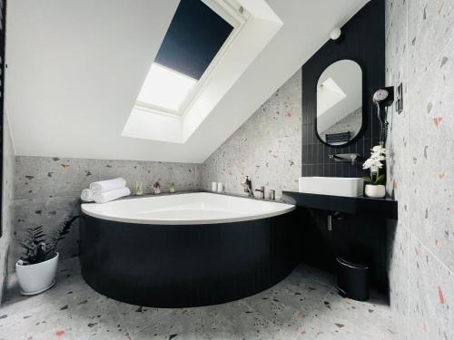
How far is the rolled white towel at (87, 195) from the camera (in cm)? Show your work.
Edge pixels: (87, 188), (87, 202)
True size ≈ 16.5 cm
Apparent size = 202 - 188 = 14 px
Focal length ≈ 190 px
Depth = focal length · true size / apparent size = 190 · 16.5 / 14 = 223.9 cm
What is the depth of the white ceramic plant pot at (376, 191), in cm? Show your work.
Edge pixels: (364, 190), (385, 191)
True size ≈ 16.7 cm
Apparent size = √((385 - 364)² + (191 - 190)²) = 21 px
Depth = focal length · true size / apparent size = 190 · 16.7 / 21 = 151.1 cm
